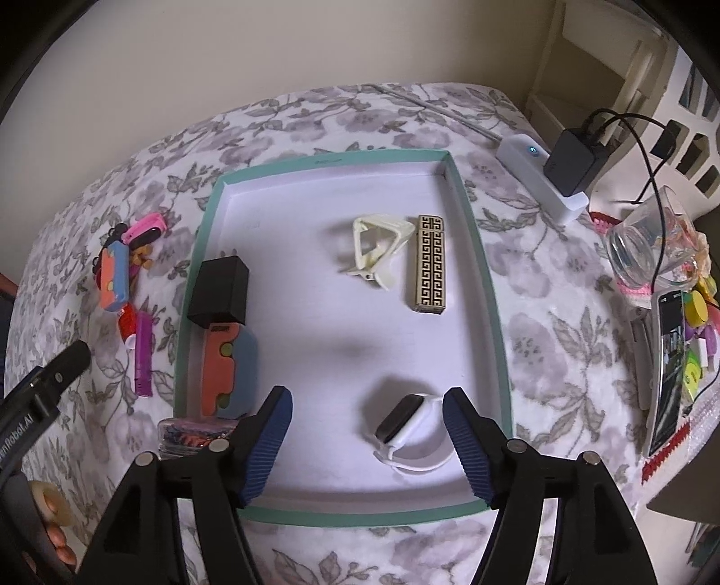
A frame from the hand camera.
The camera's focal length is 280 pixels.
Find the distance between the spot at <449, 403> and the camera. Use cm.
10.4 cm
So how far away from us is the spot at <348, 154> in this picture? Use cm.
22.5 cm
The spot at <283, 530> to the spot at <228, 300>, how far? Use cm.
17.7 cm
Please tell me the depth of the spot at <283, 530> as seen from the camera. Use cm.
15.5 cm
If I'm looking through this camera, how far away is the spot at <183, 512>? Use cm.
15.7 cm
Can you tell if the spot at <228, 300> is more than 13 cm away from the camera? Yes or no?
yes
